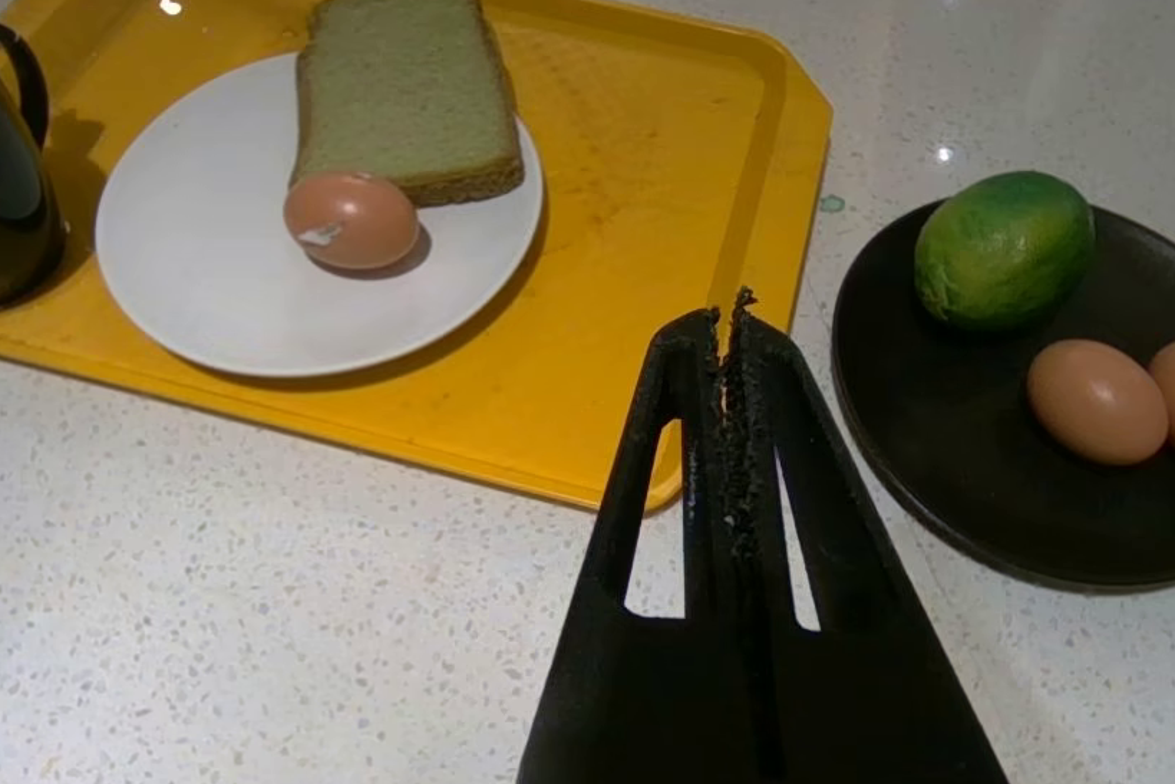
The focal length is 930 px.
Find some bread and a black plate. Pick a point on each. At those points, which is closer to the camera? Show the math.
Bread: at (400, 71), depth ≈ 45.5 cm
Black plate: at (1076, 523), depth ≈ 37.6 cm
Compare the depths: 37.6 < 45.5
Closer: black plate
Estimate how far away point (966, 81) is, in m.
0.517
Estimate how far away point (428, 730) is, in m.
0.334
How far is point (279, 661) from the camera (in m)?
0.343
